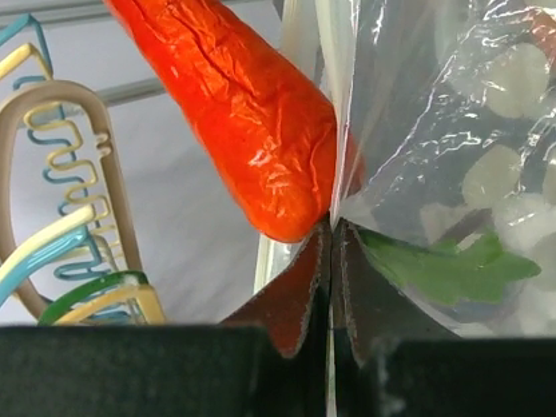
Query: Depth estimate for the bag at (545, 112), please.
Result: approximately 192 millimetres
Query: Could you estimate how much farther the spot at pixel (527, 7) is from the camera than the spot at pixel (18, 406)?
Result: approximately 147 millimetres
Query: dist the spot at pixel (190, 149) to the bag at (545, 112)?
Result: approximately 662 millimetres
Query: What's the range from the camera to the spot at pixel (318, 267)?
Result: approximately 109 millimetres
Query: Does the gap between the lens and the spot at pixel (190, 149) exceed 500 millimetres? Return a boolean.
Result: true
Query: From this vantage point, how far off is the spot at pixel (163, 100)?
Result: approximately 823 millimetres
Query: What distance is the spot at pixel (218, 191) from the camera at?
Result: approximately 795 millimetres
